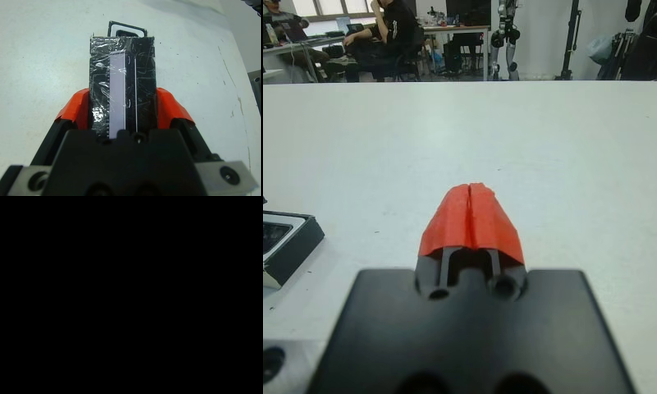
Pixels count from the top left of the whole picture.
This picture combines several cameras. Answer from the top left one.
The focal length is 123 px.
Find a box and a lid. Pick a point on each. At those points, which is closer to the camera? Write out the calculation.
Box: pixel (126, 30), depth ≈ 16.8 cm
Lid: pixel (122, 81), depth ≈ 10.6 cm
Comparison: 10.6 < 16.8
Closer to the camera: lid
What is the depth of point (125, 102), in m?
0.10
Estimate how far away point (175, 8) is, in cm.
23.4
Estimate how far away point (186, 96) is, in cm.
16.6
